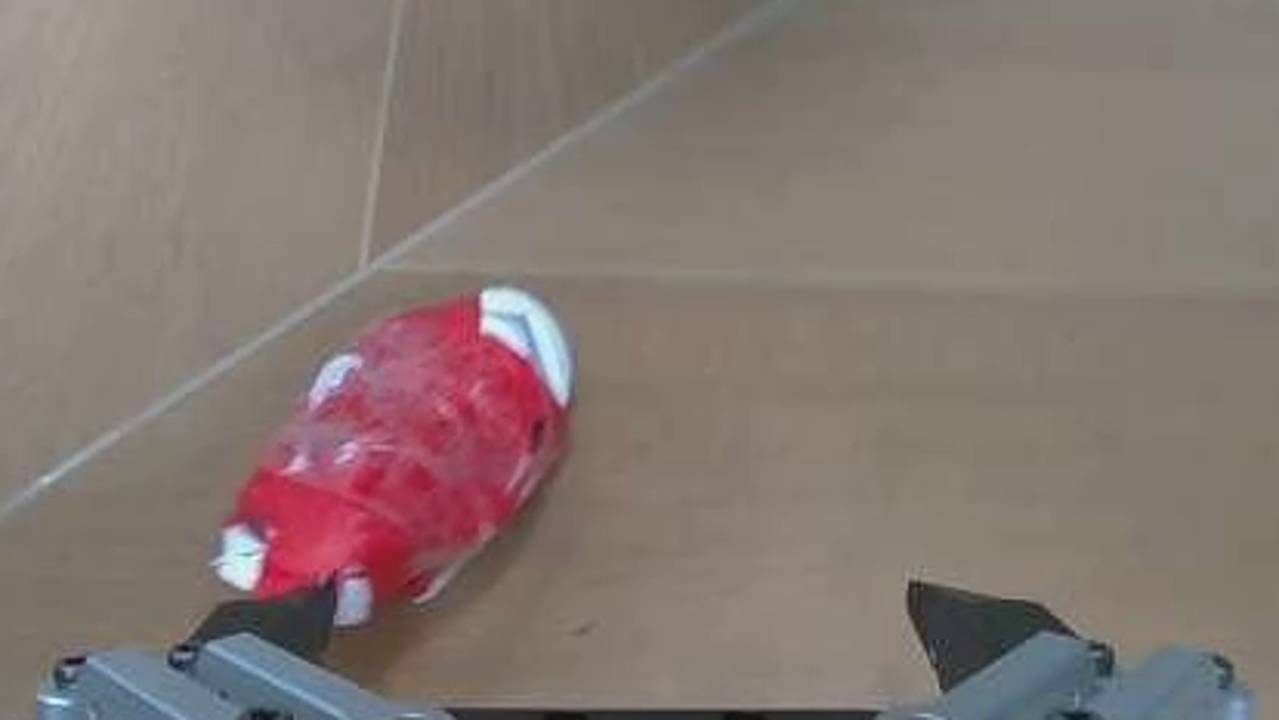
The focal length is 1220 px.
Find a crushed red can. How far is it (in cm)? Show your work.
Location: (400, 449)
Endpoints: (307, 393), (508, 526)
Span in the image = √((508 - 307)² + (526 - 393)²) = 241 px
Actual span ≈ 5.1 cm
Depth = focal length · actual span / span in the image = 1220 · 5.1 / 241 = 25.8 cm
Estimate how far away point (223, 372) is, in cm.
29.9
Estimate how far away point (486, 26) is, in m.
0.389
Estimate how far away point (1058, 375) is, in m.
0.304
